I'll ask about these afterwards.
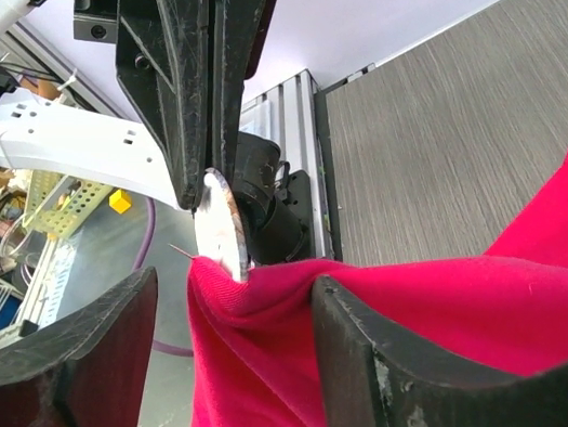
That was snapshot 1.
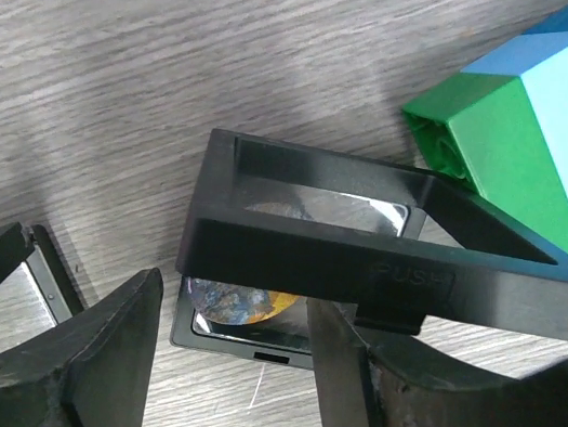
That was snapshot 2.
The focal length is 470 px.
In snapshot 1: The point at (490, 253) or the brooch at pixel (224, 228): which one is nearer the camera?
the brooch at pixel (224, 228)
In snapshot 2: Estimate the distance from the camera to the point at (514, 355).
7.1 inches
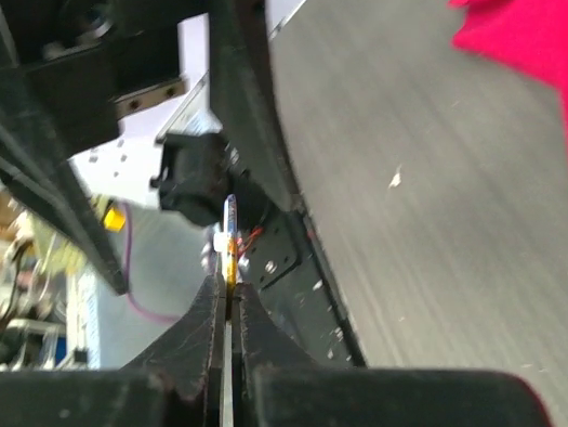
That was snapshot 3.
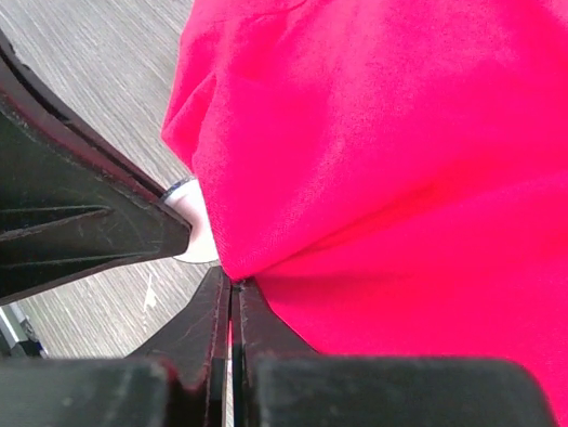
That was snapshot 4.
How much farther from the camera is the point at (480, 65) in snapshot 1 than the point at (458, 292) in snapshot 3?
5.3 inches
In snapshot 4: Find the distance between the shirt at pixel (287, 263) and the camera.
6.0 inches
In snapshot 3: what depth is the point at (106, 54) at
7.3 inches
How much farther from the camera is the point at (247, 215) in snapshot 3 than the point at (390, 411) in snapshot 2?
18.5 inches
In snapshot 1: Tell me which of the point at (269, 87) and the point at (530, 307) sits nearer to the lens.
the point at (530, 307)
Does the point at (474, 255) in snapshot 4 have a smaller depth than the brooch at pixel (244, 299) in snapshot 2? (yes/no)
no
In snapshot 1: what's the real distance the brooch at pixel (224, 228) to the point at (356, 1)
23.0 inches
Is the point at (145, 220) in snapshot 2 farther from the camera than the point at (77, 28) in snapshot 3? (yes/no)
no
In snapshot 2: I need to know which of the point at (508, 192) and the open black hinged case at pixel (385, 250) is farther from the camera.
the point at (508, 192)
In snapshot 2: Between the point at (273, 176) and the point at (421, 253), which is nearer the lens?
the point at (421, 253)
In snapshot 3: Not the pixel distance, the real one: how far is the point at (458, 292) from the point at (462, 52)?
8.6 inches
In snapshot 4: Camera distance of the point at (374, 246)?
6.2 inches
